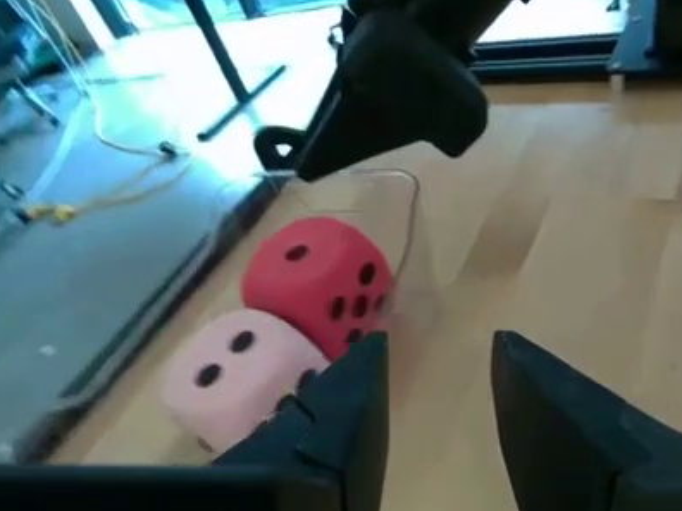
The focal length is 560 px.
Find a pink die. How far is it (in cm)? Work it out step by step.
Pixel: (245, 363)
Edges: (181, 422), (286, 325)
Apparent size = √((286 - 181)² + (422 - 325)²) = 143 px
Actual size ≈ 8.2 cm
Depth = focal length · actual size / apparent size = 560 · 8.2 / 143 = 32.1 cm
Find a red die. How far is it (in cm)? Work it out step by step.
Pixel: (317, 279)
Edges: (263, 242), (379, 317)
Apparent size = √((379 - 263)² + (317 - 242)²) = 138 px
Actual size ≈ 9.8 cm
Depth = focal length · actual size / apparent size = 560 · 9.8 / 138 = 39.8 cm
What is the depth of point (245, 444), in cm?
6.3
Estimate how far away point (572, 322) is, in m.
0.41
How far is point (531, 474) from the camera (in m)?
0.08
